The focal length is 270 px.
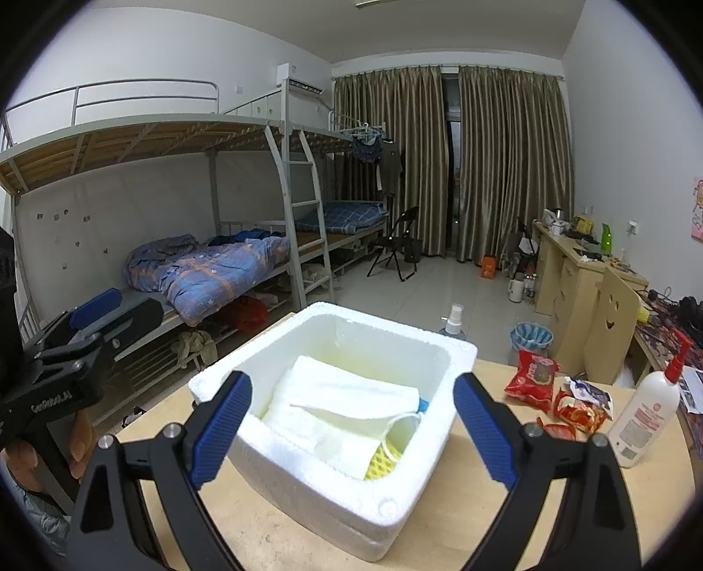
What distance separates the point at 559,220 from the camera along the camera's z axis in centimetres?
199.6

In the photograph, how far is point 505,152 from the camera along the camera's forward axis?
2.52 meters

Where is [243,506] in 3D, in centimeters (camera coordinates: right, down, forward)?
(-11.8, 22.6, 21.1)

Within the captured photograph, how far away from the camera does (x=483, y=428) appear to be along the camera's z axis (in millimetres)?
82

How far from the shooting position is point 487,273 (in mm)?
2805

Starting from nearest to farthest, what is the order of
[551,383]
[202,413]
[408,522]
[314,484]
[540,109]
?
[202,413] → [314,484] → [408,522] → [551,383] → [540,109]

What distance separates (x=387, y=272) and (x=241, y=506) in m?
2.90

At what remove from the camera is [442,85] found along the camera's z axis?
2551 mm

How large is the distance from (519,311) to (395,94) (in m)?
3.12

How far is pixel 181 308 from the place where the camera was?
1.14m

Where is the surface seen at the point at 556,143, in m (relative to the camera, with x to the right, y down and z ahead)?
(2.460, -1.871, 2.107)

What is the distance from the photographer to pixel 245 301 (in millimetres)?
1788

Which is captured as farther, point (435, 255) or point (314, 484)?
point (435, 255)

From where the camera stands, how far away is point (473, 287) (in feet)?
8.56

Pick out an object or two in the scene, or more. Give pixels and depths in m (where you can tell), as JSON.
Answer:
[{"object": "white cloth", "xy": [347, 391], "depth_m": 0.220}, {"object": "foam box", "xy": [281, 466], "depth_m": 0.122}, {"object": "yellow foam net", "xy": [382, 466]}]

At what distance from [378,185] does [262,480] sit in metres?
3.37

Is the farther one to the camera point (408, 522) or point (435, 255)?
point (435, 255)

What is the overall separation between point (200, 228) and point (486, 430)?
8.550 ft
